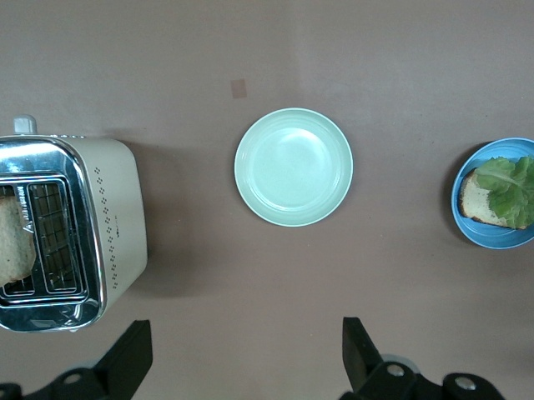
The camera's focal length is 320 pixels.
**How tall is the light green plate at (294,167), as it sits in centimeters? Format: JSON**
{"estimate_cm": 1.8}

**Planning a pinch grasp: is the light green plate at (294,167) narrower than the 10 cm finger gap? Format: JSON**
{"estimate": false}

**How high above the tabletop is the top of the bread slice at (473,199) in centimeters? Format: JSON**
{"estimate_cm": 2.0}

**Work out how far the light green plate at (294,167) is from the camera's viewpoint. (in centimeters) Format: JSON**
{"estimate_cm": 55.9}

